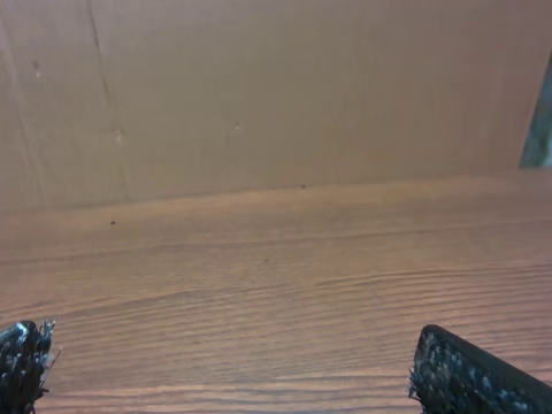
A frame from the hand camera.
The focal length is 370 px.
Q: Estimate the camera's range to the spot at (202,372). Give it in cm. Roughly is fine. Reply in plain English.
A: The camera is 31cm from the spot at (202,372).
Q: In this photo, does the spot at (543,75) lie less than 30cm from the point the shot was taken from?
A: no
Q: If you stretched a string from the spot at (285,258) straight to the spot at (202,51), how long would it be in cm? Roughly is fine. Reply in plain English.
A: Roughly 33cm in a straight line.
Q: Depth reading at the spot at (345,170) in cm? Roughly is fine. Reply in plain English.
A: Roughly 65cm from the viewpoint.
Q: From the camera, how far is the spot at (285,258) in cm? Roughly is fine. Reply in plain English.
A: Looks like 46cm.
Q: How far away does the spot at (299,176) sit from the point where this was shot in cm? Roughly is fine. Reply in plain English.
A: Depth: 64cm.
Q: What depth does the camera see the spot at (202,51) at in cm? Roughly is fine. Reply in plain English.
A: Depth: 54cm.
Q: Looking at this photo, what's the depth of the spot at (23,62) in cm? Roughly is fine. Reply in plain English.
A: The depth is 52cm.
